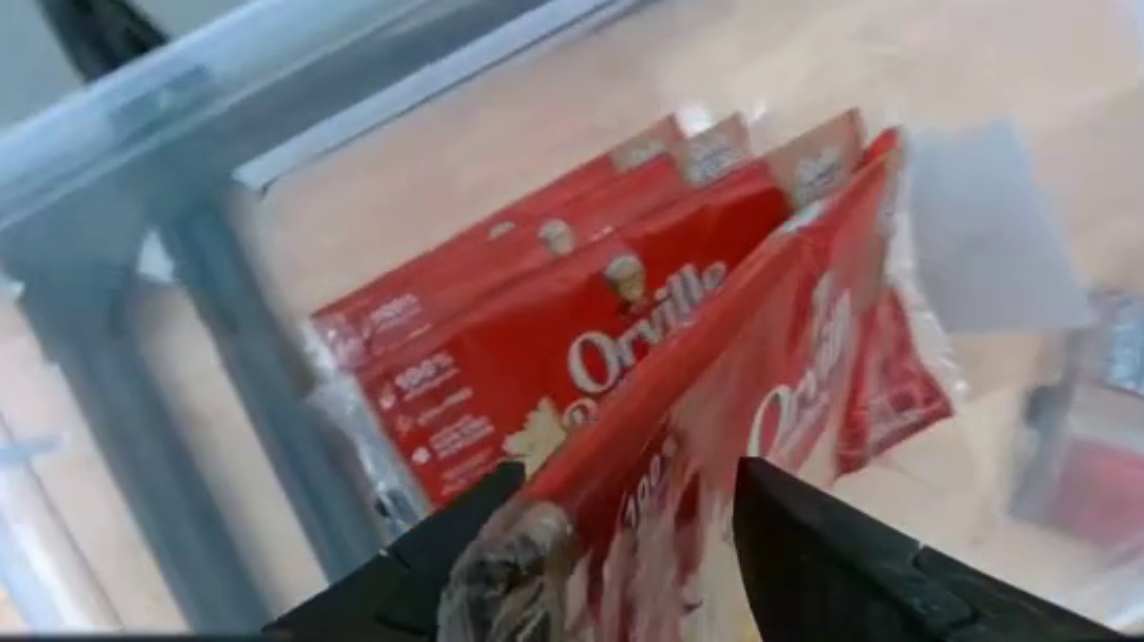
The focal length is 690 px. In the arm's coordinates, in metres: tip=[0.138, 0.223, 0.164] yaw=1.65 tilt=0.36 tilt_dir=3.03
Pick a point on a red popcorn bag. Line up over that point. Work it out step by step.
Red popcorn bag: at (502, 377)
Where the gripper would land: (567, 421)
Error right in the picture: about -0.024 m
Error up in the picture: about 0.018 m
Picture right, in the arm's axes = (cos(yaw), sin(yaw)) = (cos(1.65), sin(1.65)) = (-0.079, 0.997)
Picture up, in the arm's axes = (-sin(yaw), cos(yaw)) = (-0.997, -0.079)
Move = error right * picture right + error up * picture up = -0.024 * (-0.079, 0.997) + 0.018 * (-0.997, -0.079) = (-0.016, -0.025) m
Goal = tip + move = (0.138, 0.223) + (-0.016, -0.025) = (0.122, 0.198) m
Distance to move = sqrt((-0.016)^2 + (-0.025)^2) = 0.030 m
Lined up before the move (within 0.02 m)? 0.030 >= 0.02, so no
